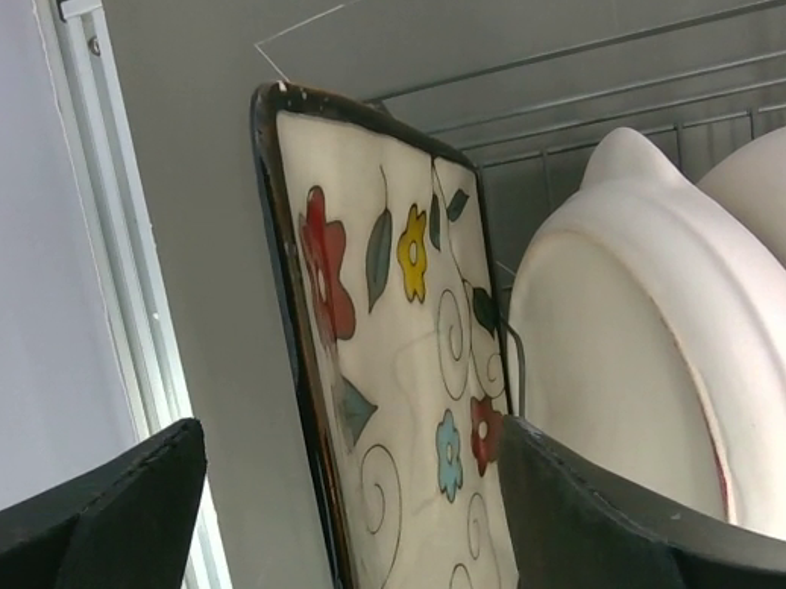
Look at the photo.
Which way is the cream plate @ column 672, row 340 from the fingertips, left or right, and how far?
a. right 3.5 inches
b. left 3.5 inches
a. right 3.5 inches
how far ahead of the gripper tips is the cream plate @ column 672, row 340 along its axis
a. 4.7 inches
b. 2.2 inches
c. 1.0 inches
c. 1.0 inches
